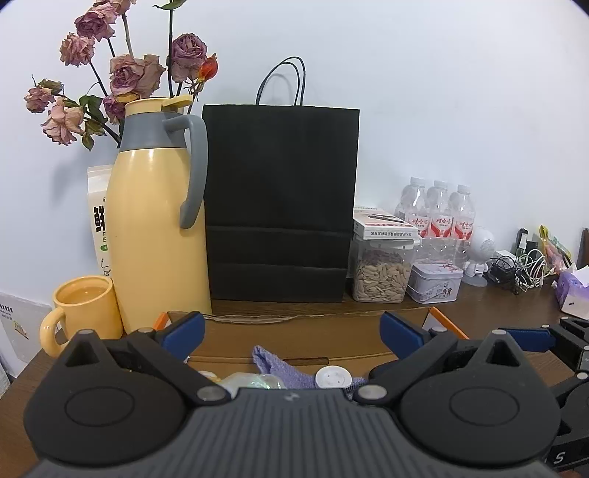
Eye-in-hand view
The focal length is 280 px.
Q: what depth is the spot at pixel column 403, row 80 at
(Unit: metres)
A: Roughly 0.480 m
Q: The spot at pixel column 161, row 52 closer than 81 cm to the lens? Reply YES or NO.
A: YES
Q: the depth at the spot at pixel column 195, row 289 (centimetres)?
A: Roughly 34.0 cm
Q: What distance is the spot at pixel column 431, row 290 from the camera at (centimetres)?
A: Roughly 46.6 cm
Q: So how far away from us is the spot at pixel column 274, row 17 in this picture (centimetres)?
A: Roughly 42.4 cm
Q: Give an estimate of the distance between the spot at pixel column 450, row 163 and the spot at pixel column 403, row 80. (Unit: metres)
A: Roughly 0.216 m
